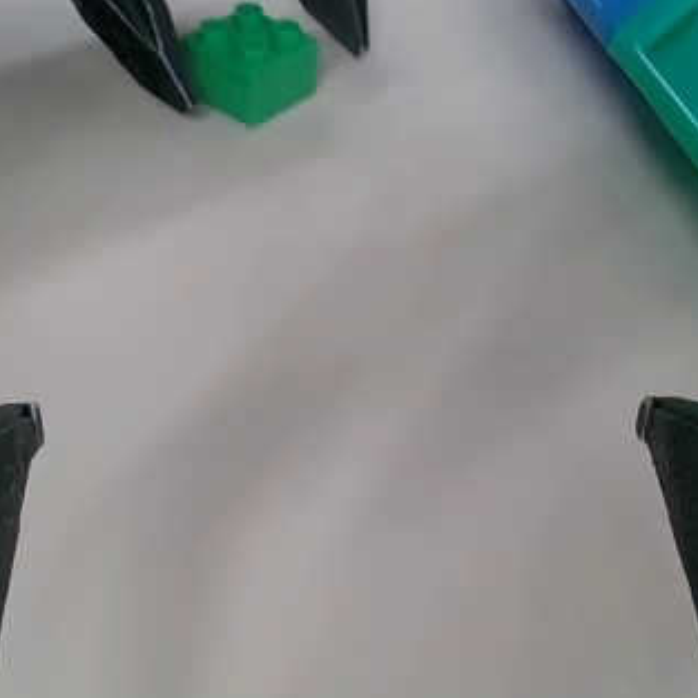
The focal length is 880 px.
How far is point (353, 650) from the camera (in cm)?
16.6
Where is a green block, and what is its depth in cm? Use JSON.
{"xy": [255, 65], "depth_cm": 26.6}
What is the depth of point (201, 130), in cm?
28.0
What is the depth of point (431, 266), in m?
0.242
